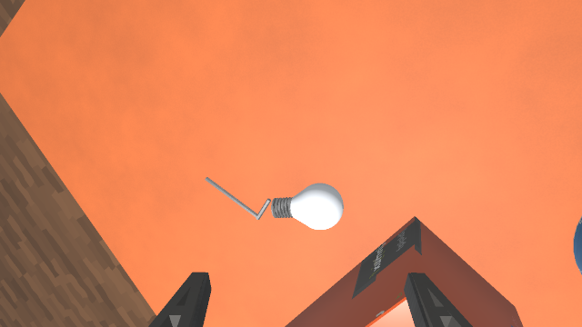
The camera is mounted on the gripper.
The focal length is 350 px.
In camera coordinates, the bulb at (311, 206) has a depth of 21 cm.
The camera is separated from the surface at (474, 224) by 21 cm.
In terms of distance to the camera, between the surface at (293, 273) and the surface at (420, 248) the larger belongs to the surface at (293, 273).
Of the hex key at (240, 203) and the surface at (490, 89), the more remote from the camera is the hex key at (240, 203).
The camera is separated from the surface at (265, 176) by 25 cm.
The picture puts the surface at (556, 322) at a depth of 21 cm.
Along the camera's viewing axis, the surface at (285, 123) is 24 cm out.
